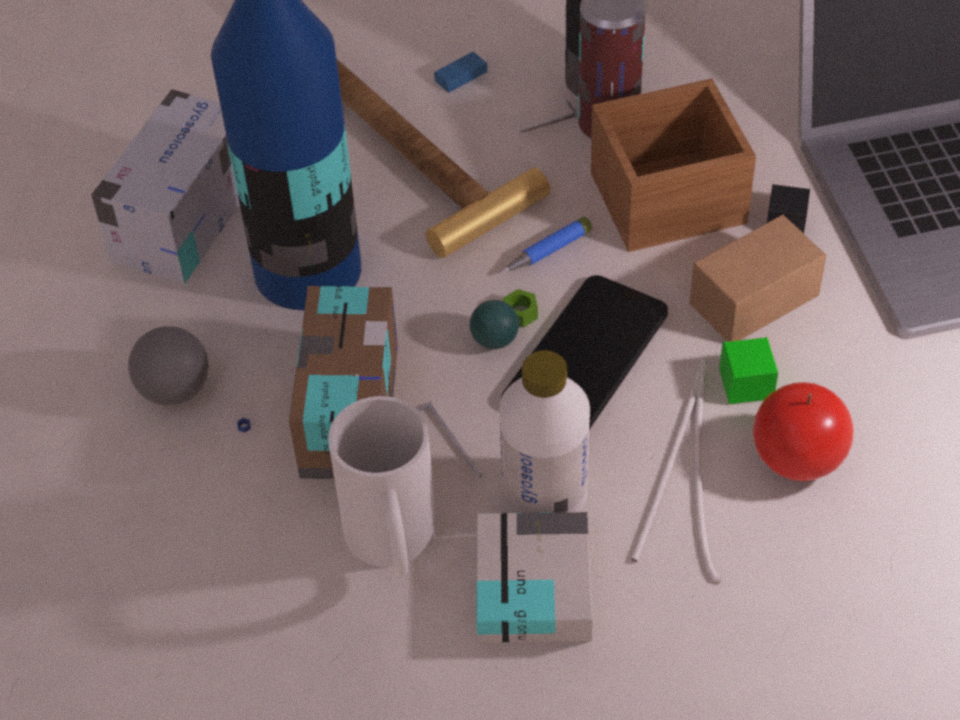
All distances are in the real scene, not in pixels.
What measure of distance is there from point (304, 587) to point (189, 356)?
0.200 meters

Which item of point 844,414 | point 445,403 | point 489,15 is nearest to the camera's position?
point 844,414

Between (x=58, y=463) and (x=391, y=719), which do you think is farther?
(x=58, y=463)

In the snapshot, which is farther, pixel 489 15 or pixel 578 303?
pixel 489 15

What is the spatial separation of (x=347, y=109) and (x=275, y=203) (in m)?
0.263

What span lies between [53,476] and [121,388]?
9.1 centimetres

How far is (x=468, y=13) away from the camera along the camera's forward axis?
5.268ft

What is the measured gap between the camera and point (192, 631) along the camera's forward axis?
1201mm

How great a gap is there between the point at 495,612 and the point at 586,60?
19.52 inches

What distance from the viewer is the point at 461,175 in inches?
56.58

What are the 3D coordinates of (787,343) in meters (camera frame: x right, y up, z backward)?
(0.238, 0.013, -1.347)

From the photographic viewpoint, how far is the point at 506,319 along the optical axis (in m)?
1.326

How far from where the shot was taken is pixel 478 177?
1.471 meters

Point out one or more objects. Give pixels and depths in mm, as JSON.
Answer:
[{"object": "nut", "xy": [525, 301], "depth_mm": 1374}, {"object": "cube", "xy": [789, 204], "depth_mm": 1398}]

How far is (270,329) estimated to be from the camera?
4.500 ft

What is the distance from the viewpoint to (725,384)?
4.309 feet

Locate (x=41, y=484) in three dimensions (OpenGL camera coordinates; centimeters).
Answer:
(-32.4, -9.2, -128.4)

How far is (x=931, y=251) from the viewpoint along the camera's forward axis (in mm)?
1387
